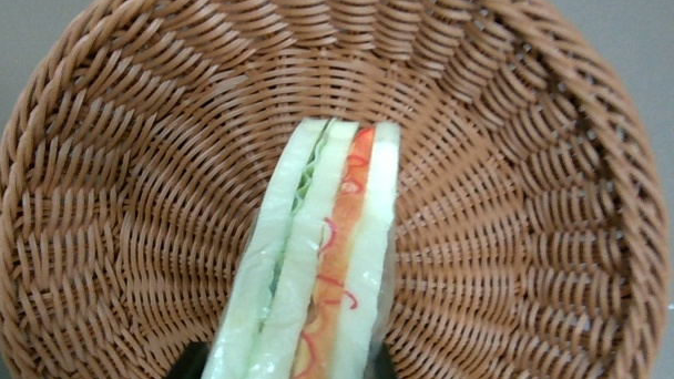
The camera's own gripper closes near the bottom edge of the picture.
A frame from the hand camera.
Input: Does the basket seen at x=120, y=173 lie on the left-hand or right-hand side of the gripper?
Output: left
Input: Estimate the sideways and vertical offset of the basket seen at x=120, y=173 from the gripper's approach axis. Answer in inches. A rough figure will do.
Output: 4 left and 3 up
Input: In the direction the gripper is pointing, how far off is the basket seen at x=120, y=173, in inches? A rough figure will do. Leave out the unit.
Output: 3
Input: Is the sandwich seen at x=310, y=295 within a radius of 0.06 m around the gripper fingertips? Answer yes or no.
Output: yes
